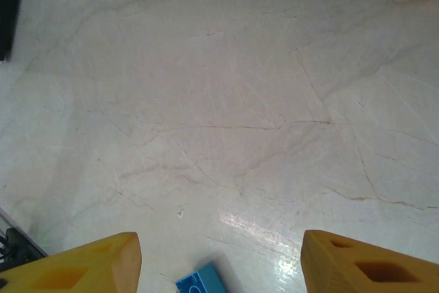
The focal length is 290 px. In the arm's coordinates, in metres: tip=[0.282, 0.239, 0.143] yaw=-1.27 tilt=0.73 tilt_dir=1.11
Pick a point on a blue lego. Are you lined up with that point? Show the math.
Blue lego: pixel (204, 292)
Spot straight below the gripper: (322, 190)
Gap right in the image ~ -0.094 m
Gap up in the image ~ -0.090 m
Image right, in the arm's axes = (cos(yaw), sin(yaw)) = (cos(-1.27), sin(-1.27)) = (0.296, -0.955)
Image up, in the arm's axes = (-sin(yaw), cos(yaw)) = (0.955, 0.296)
Move = gap right * image right + gap up * image up = -0.094 * (0.296, -0.955) + (-0.090) * (0.955, 0.296) = (-0.114, 0.063) m
Goal = tip + move = (0.282, 0.239) + (-0.114, 0.063) = (0.168, 0.302) m
Distance to move = sqrt((-0.114)**2 + 0.063**2) = 0.130 m
Lined up (within 0.02 m)? 0.130 >= 0.02, so no
